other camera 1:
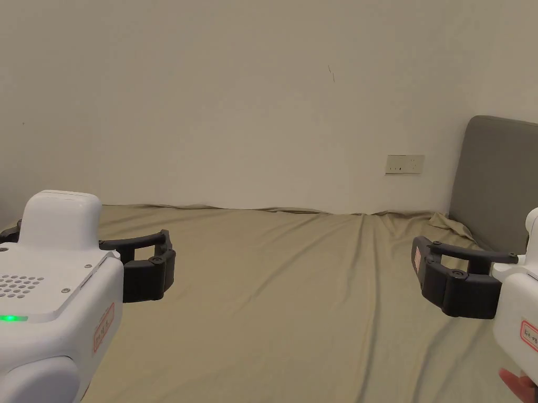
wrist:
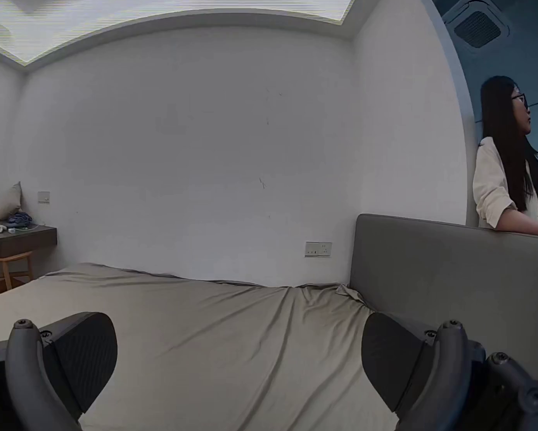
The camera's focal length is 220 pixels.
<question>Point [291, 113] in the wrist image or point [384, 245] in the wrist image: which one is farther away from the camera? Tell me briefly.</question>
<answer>That's point [291, 113] in the wrist image.</answer>
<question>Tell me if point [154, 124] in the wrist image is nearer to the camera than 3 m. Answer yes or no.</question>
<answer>yes</answer>
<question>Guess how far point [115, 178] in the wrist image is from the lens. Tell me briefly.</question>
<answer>1.24 m from the camera.</answer>
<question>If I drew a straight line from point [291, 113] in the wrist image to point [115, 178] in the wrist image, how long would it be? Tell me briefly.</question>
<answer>My estimate is 1.27 m.</answer>
